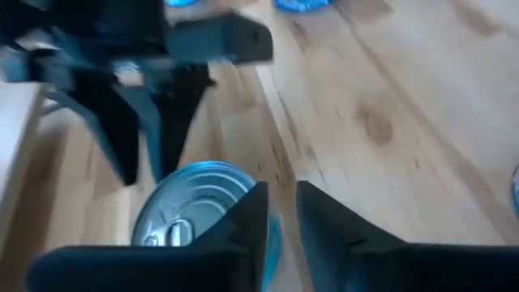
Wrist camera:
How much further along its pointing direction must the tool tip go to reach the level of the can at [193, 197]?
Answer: 4.0 cm
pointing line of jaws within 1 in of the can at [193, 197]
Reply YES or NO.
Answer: NO
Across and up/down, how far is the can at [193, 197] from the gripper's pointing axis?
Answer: 5.0 cm to the left and 2.5 cm down
